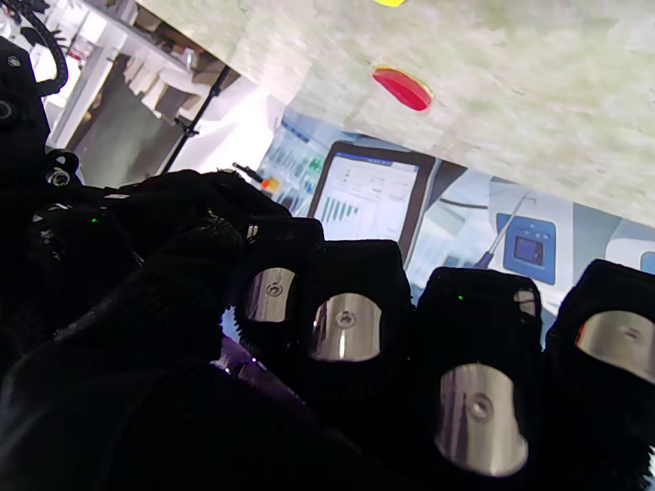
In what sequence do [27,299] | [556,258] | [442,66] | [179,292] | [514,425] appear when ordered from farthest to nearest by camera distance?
[556,258] > [442,66] > [27,299] > [179,292] > [514,425]

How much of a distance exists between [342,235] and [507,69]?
665 mm

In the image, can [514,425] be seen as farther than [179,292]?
No

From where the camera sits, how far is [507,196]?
66.4 cm

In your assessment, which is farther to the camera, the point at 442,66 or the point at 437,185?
the point at 437,185

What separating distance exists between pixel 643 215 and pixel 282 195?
0.921 meters

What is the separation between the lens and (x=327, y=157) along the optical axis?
1.072m

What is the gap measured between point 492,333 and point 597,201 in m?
0.540

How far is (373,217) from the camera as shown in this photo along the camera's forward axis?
88.2 centimetres

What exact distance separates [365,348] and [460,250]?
67.9 centimetres

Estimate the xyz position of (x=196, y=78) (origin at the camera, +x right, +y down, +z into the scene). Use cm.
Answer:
(-59.3, -76.6, 177.2)

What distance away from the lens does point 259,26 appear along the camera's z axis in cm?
51.2

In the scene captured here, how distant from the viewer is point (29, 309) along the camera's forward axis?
0.441ft

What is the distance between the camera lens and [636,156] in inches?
12.27

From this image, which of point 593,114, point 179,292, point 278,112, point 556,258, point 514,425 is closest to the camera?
point 514,425

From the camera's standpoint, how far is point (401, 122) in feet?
1.959

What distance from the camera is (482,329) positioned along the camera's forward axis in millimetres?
65

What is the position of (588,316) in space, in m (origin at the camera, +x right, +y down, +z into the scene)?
(0.050, 0.014, 0.067)

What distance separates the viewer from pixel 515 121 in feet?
1.229

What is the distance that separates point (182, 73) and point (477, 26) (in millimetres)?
1916

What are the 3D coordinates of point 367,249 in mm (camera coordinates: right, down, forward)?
(9, 1, 85)

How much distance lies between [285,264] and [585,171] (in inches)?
17.56

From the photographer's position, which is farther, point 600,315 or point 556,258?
point 556,258
